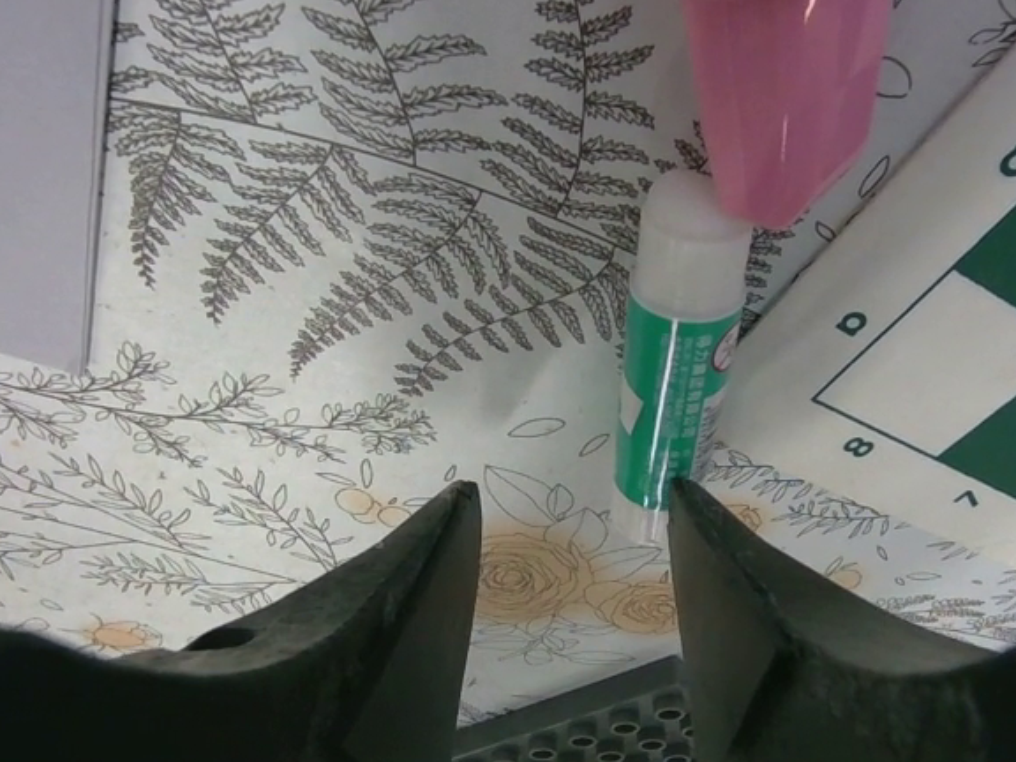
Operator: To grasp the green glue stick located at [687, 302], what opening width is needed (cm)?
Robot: About 1.8 cm, judging by the image.
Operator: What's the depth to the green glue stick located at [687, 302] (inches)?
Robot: 4.8 in, roughly.
